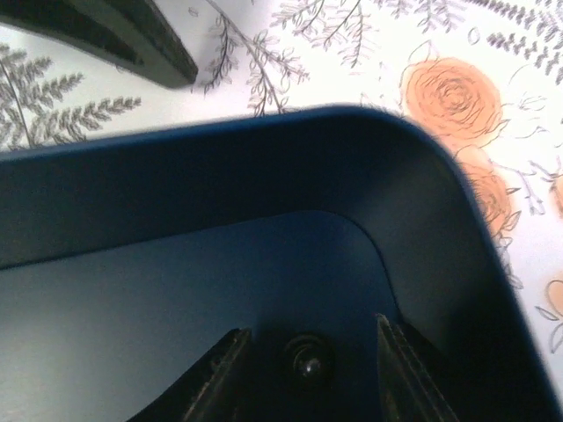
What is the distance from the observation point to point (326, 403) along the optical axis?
0.324ft

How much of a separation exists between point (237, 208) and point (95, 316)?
0.156ft

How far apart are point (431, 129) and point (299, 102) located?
0.049m

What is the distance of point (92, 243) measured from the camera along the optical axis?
0.329 ft

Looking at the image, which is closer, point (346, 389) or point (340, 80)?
point (346, 389)

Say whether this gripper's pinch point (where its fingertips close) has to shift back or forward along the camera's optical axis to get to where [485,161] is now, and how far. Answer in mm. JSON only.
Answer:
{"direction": "forward", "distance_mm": 35}

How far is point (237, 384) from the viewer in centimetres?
6.6

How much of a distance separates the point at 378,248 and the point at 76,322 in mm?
85

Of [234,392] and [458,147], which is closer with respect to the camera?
[234,392]

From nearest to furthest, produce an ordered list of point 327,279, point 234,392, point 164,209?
point 234,392 < point 164,209 < point 327,279

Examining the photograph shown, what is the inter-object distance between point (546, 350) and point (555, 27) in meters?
0.138

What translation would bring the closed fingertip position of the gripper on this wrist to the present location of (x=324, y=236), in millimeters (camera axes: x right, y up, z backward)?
(2, 27, -20)

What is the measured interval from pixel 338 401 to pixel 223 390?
0.157 feet

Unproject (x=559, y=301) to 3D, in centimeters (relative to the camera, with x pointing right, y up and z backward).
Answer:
(9.0, -2.9, -11.3)

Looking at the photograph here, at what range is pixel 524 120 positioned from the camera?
137 mm

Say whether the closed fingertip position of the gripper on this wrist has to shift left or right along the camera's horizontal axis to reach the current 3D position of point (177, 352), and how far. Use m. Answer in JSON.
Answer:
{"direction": "left", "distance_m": 0.038}

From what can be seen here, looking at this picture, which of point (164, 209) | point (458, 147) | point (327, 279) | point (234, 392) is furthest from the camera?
point (458, 147)

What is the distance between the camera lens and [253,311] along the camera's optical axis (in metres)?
0.106

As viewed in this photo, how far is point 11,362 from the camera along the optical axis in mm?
99

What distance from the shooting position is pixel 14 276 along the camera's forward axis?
0.106 metres

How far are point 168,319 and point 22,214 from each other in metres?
0.045

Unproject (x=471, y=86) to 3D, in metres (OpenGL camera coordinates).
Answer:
(0.074, 0.049, -0.141)

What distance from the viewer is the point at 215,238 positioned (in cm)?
11.2

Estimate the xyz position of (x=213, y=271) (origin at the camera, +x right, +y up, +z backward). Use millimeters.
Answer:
(-19, -17, -109)

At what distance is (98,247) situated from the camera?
0.105 meters

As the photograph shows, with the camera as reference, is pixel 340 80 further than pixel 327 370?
Yes

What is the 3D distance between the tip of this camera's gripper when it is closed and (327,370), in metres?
0.008
